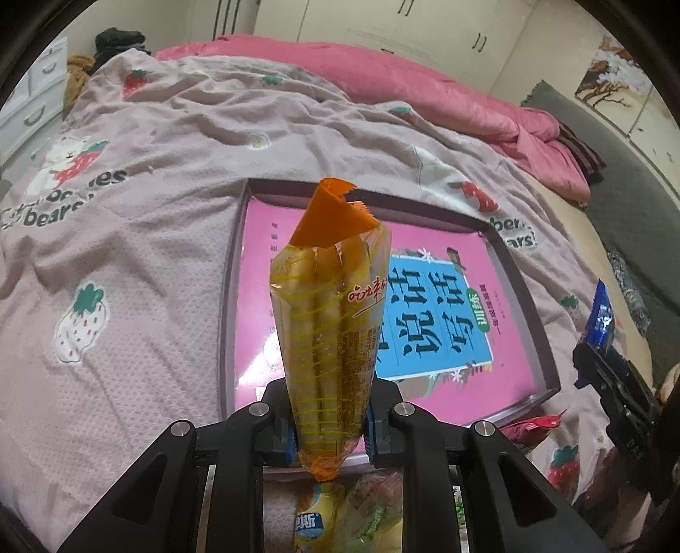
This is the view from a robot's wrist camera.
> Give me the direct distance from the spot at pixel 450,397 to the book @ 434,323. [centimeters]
6.5
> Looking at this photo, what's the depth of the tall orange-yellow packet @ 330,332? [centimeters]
6.0
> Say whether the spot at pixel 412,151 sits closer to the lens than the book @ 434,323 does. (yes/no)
No
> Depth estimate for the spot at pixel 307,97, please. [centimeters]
36.9
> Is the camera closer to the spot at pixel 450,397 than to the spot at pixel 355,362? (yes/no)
No
